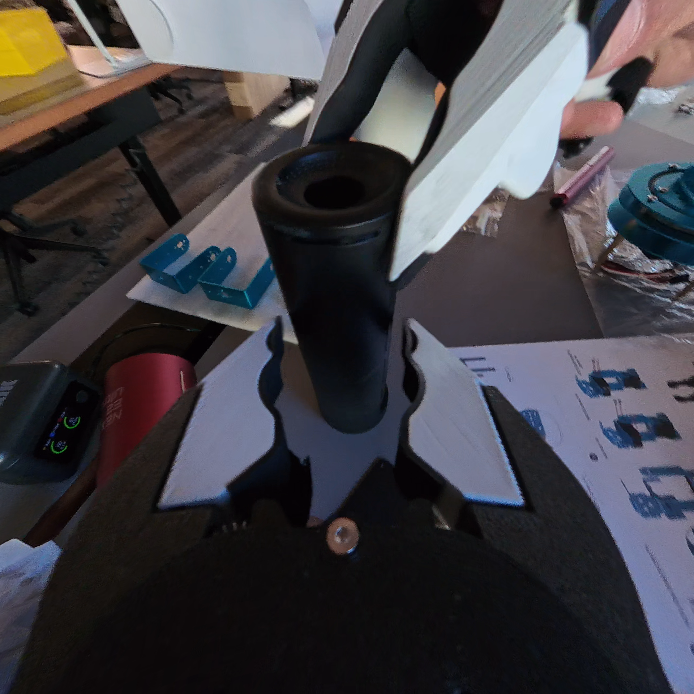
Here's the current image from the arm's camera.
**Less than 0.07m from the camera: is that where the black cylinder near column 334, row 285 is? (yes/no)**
No.

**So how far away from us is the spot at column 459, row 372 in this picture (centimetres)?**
Approx. 9.7cm.

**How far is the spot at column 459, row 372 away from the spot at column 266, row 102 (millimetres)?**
Approx. 3493mm.

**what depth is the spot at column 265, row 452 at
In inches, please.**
Approx. 2.8in.

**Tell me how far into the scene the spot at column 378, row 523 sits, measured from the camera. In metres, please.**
Approx. 0.193m.

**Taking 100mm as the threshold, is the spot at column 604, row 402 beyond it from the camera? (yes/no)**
Yes.

